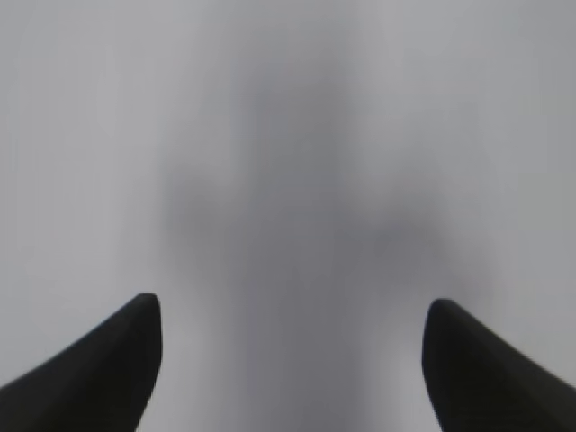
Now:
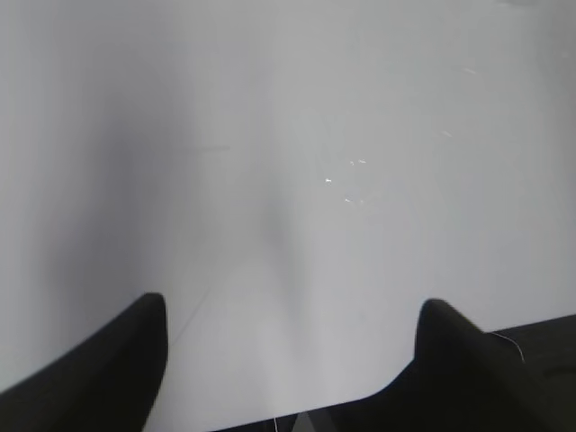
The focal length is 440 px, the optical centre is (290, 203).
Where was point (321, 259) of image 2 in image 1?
out of view
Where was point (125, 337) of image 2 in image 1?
on the gripper
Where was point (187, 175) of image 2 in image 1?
out of view
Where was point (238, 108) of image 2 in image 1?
out of view
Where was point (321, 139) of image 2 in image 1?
out of view
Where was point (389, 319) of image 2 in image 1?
out of view
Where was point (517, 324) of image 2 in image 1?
out of view
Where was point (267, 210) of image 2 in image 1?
out of view
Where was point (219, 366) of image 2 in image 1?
out of view
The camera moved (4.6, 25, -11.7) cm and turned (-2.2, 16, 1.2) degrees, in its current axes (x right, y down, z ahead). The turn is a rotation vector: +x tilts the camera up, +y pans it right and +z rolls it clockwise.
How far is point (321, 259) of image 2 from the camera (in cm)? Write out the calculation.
In image 1: out of view, so can't triangulate
Depth ≈ 27.6 cm
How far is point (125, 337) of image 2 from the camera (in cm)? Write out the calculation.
In image 1: it moves with the camera, so can't triangulate
Depth ≈ 9.3 cm
